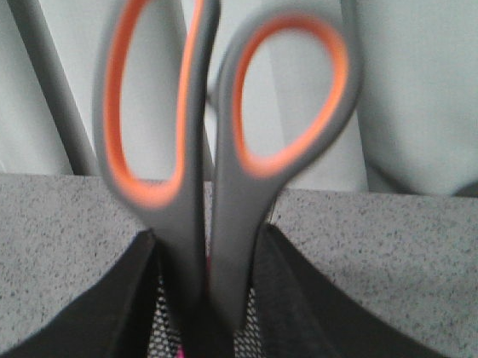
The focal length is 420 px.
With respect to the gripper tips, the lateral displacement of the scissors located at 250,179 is 1.0 cm right.
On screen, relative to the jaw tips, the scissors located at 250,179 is higher.
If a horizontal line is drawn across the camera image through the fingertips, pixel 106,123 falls above it.
